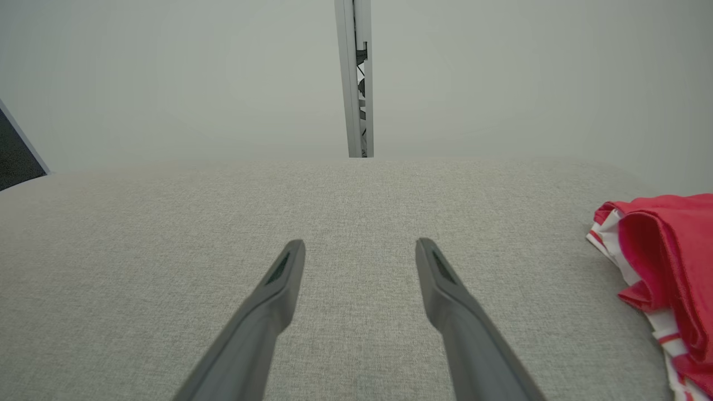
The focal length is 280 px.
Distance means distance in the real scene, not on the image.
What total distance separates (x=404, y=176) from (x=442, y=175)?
4.9 centimetres

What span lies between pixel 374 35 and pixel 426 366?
24.76 inches

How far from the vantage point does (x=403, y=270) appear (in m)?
0.212

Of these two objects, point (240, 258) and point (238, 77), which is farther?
point (238, 77)

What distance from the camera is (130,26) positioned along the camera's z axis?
58.3 centimetres

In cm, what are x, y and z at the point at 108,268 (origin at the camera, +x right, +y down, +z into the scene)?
(-22.3, 4.2, 24.1)

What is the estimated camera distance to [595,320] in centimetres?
17.5

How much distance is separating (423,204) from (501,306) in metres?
0.132

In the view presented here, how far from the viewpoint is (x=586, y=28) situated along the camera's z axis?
0.506 metres

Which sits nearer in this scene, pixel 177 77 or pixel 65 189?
pixel 65 189

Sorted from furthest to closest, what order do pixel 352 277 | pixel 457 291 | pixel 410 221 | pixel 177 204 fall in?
pixel 177 204, pixel 410 221, pixel 352 277, pixel 457 291

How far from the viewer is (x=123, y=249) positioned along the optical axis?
26.3 cm

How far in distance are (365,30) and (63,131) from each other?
881 mm

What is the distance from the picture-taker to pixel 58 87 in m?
0.670

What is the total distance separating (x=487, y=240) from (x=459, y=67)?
1.634 feet

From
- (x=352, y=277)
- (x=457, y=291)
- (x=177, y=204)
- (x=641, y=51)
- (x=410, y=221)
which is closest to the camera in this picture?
(x=457, y=291)

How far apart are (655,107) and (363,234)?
75.1 centimetres

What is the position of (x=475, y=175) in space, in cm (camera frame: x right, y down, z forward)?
(15.0, -5.8, 34.3)

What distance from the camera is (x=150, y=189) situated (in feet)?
1.208

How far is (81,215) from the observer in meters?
0.324

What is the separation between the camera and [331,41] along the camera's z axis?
22.92 inches

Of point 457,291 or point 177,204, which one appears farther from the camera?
point 177,204

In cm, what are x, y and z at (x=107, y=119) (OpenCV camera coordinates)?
(-66.9, -27.5, 71.7)
